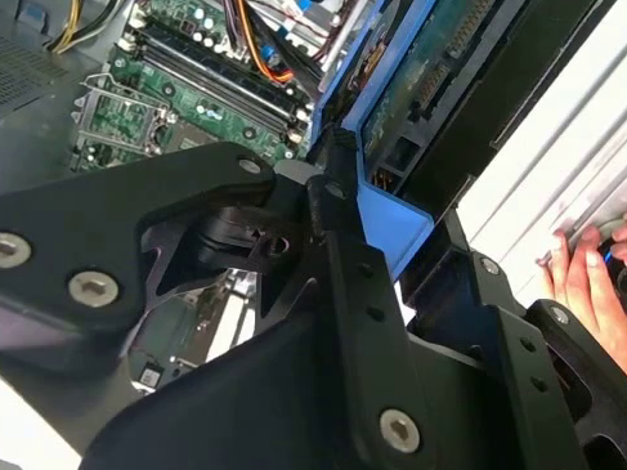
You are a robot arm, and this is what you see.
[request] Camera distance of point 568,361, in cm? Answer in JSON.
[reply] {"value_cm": 10.6}
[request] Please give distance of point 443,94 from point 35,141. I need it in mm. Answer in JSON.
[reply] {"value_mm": 357}
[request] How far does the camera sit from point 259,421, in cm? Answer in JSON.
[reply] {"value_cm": 6.6}
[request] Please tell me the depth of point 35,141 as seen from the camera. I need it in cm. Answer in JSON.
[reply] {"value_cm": 38.7}
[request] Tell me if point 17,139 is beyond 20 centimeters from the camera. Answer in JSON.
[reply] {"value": true}
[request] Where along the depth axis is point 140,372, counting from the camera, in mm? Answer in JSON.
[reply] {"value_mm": 396}
